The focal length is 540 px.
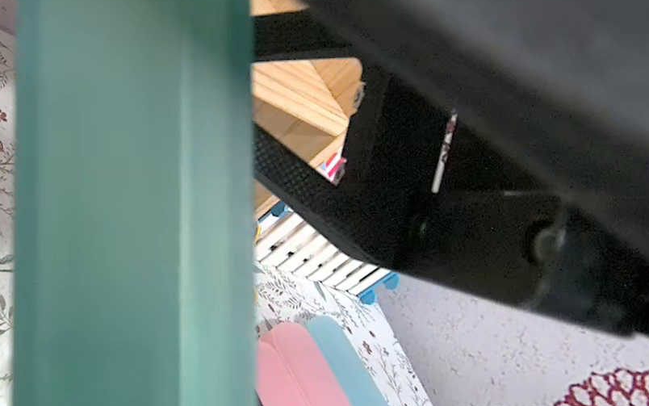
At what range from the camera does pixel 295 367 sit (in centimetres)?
55.3

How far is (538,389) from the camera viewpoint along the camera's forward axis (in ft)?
2.63

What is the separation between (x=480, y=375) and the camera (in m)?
0.84

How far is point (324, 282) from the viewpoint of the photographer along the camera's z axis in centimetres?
72.3

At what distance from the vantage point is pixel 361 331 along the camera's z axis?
0.74 m

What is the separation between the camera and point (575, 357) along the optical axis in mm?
792

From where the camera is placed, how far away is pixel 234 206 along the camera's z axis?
5.6 cm

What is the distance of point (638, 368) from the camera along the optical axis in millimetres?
760
